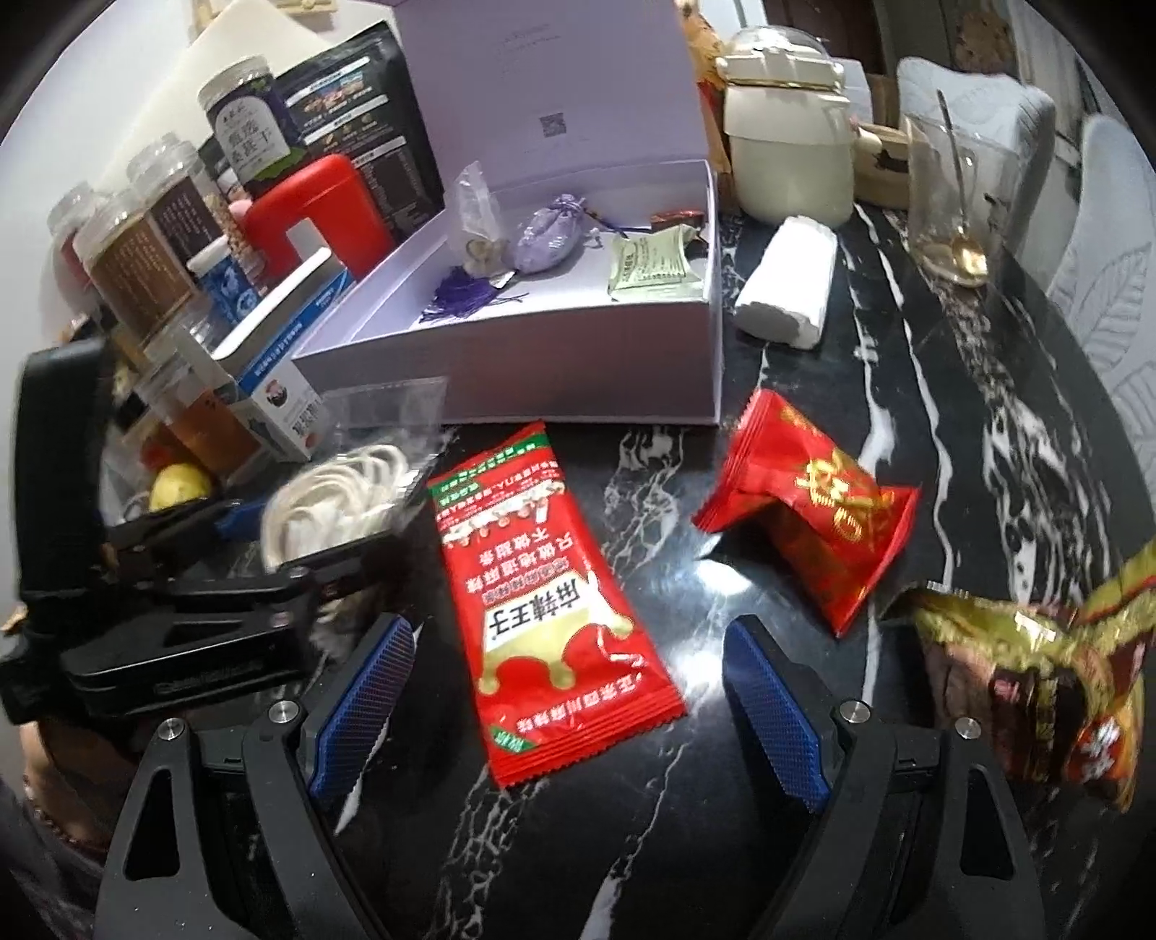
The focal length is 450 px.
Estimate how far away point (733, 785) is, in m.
0.100
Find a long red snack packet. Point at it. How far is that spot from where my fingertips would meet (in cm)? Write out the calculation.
Where the fingertips would meet: at (572, 616), depth ≈ 12.9 cm
Long red snack packet: at (548, 579), depth ≈ 14.4 cm
Forward = object depth − fingertip depth = 14.4 − 12.9 = 1.5 cm
Right of the fingertips ≈ -0.8 cm
Down from the fingertips ≈ -0.8 cm
Straight-line distance = √(forward² + right² + down²) = √(1.5² + (-0.8)² + (-0.8)²) = 1.9 cm
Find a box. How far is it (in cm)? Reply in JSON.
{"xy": [578, 361], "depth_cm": 16.7}
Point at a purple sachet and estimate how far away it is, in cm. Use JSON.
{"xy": [544, 228], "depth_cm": 27.4}
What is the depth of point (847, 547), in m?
0.107
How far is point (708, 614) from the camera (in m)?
0.132
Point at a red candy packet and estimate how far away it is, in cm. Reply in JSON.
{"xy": [807, 507], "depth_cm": 11.0}
